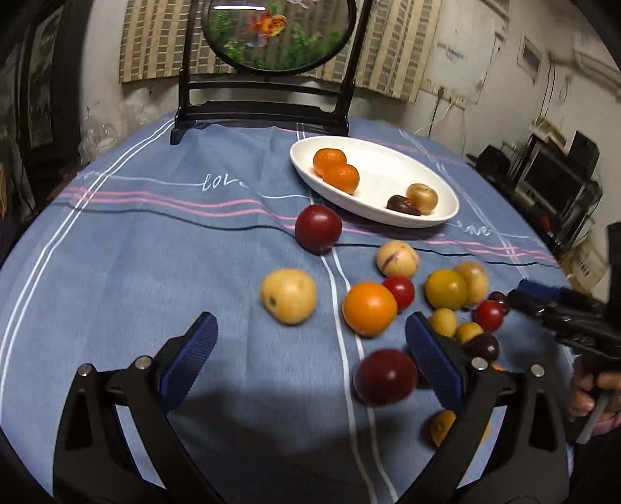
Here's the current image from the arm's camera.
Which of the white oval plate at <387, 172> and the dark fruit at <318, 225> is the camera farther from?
The white oval plate.
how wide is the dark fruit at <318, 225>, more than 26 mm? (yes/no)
Yes.
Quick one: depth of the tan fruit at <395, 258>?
20.2 cm.
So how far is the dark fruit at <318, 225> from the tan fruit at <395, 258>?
7.4 cm.
